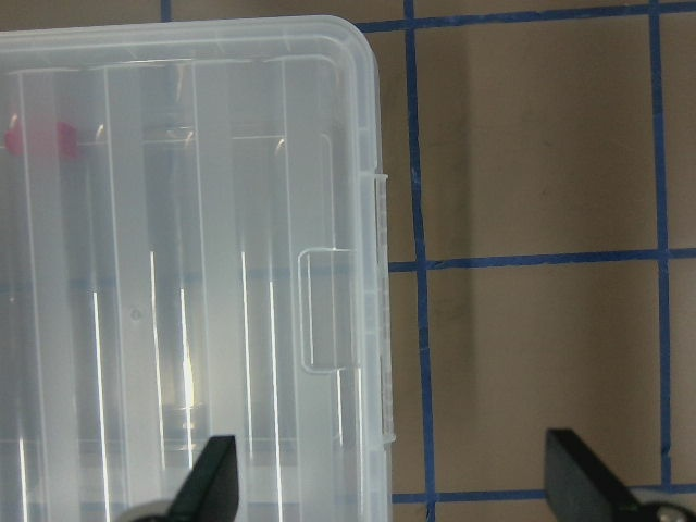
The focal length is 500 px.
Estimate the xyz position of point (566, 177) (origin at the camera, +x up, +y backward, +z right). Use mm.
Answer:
(78, -493, 208)

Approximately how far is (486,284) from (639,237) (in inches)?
6.15

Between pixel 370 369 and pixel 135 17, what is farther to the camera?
pixel 135 17

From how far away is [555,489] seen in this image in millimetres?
139

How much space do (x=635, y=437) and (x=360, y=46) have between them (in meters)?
0.46

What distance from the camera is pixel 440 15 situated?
0.49 metres

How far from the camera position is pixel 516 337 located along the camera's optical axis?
1.646 feet

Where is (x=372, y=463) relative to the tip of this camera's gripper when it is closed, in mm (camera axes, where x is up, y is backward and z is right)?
(-79, -180, 1)

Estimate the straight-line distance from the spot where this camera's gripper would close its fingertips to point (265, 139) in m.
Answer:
0.34

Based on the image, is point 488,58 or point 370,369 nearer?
point 370,369

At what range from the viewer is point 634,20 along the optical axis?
1.588ft

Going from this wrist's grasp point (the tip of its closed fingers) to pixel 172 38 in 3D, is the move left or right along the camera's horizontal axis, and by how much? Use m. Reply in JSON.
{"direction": "left", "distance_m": 0.139}

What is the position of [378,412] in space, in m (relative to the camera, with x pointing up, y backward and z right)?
(-0.103, -0.333, 0.016)

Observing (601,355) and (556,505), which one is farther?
(601,355)

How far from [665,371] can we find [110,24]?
0.65 m

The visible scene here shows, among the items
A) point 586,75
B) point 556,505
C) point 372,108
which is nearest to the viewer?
point 556,505

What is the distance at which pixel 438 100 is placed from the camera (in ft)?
1.62

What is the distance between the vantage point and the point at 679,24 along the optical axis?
18.99 inches

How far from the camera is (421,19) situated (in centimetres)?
49.2

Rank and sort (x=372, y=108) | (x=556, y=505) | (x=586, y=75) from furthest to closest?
(x=586, y=75) → (x=372, y=108) → (x=556, y=505)

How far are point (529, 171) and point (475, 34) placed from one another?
0.471 feet

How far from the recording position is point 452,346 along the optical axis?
0.50 m

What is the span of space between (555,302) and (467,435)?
16.0 centimetres

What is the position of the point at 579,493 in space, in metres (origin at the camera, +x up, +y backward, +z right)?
(-0.058, -0.124, 0.056)

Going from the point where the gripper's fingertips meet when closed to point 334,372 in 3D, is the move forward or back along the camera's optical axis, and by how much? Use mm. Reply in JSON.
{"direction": "forward", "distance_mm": 297}

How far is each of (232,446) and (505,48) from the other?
0.47 m

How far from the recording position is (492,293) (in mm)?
501
